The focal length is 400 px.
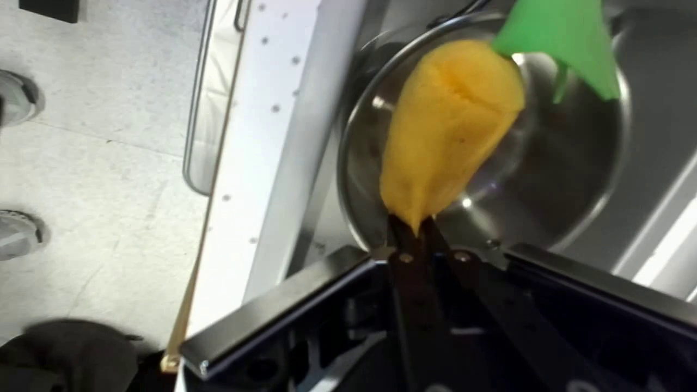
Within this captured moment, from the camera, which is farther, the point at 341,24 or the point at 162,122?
the point at 162,122

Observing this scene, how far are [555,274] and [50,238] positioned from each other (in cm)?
94.9

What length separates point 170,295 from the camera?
89.2 centimetres

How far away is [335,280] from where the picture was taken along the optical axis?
10.8 centimetres

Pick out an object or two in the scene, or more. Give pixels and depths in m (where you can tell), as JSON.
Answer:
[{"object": "carrot plushy", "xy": [452, 120]}, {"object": "pot", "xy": [572, 158], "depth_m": 0.211}]

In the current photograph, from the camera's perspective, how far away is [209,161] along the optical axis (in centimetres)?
29.6

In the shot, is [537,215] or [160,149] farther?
[160,149]

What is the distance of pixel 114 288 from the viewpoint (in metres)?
0.867

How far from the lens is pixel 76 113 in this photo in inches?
27.46

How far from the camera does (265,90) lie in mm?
142

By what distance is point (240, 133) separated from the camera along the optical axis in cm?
14.7

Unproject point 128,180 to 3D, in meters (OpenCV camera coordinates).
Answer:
(-0.419, -0.032, 0.762)

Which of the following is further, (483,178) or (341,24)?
(483,178)

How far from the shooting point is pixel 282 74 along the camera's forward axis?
0.140 meters

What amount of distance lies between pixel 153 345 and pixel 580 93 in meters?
1.033

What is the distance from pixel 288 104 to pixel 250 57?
0.79 inches

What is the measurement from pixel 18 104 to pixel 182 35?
0.288m

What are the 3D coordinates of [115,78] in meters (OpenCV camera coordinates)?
(-0.395, -0.203, 0.679)
